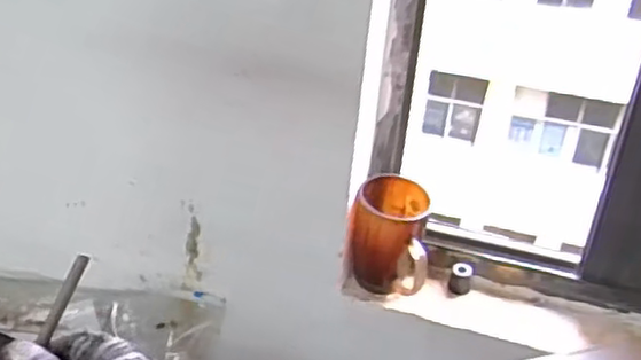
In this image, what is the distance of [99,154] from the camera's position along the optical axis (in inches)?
37.35

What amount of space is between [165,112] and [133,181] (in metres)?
0.094

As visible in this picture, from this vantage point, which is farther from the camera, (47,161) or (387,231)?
(47,161)

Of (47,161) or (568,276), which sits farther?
(47,161)

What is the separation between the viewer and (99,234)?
0.946 meters

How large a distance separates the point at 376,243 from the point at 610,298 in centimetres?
26.3

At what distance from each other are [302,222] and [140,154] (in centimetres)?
22.1

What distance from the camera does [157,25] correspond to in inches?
36.01

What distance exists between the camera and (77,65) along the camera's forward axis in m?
0.924

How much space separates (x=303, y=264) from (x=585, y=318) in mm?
342

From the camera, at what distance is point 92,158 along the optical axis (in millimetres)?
948

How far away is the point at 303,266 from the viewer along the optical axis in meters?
0.993

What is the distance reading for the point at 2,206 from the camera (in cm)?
96.0

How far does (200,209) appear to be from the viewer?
96.4 centimetres

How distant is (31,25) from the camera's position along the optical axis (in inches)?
35.51

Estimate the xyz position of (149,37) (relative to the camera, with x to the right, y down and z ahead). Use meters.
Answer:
(-0.209, -0.174, 0.920)

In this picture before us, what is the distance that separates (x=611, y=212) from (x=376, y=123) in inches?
10.34

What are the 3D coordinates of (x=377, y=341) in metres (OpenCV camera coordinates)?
(0.070, 0.199, 0.962)

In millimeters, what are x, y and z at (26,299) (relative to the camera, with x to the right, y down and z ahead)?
(-363, 148, 938)

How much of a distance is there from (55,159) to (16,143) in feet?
0.171
